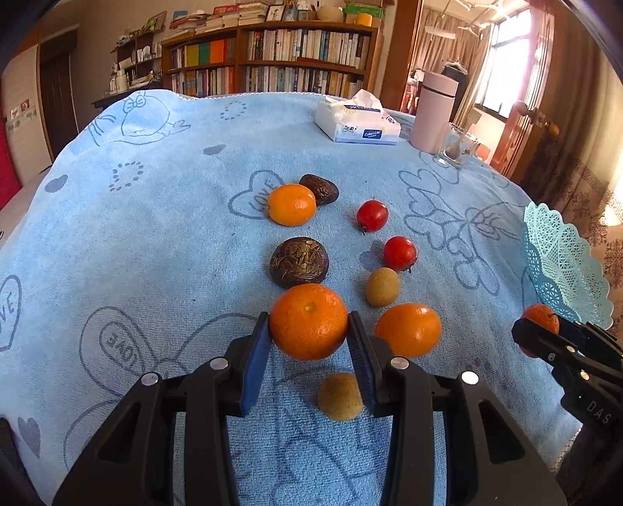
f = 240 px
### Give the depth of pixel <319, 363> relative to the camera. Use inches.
5.2 inches.

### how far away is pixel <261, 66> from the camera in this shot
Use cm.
110.0 centimeters.

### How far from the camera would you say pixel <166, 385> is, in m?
0.066 meters.

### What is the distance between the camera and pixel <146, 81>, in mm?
1199 millimeters.

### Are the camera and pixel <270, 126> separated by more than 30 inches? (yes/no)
No.

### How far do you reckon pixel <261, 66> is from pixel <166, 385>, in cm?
160.4 centimeters.

